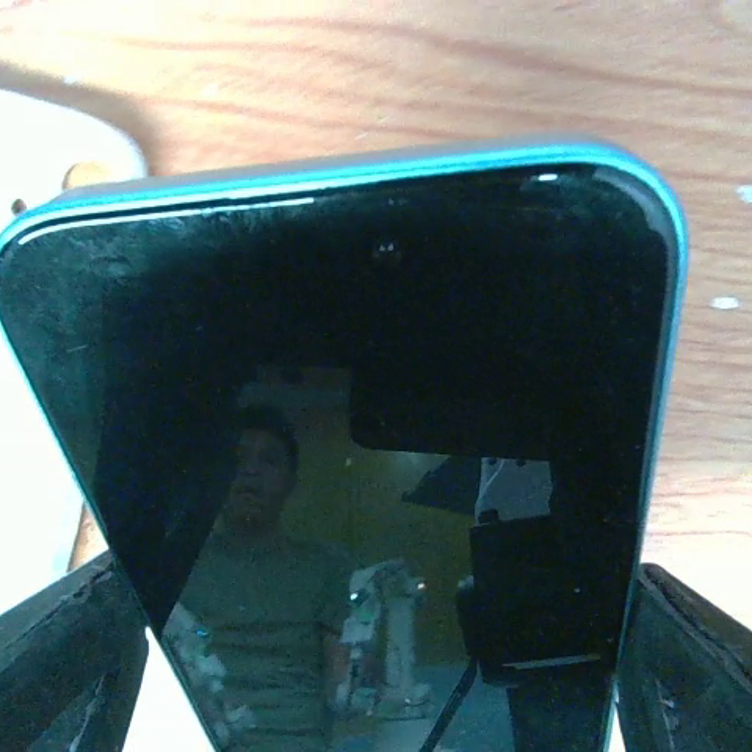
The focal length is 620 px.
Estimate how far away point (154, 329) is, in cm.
6.6
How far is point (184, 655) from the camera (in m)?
0.10
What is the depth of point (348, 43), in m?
0.14
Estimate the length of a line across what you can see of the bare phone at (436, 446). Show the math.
Real size: about 7.1 cm
Edges: (67, 455), (656, 442)
Size in pixels = sqrt((656 - 67)^2 + (455 - 442)^2) = 589 px
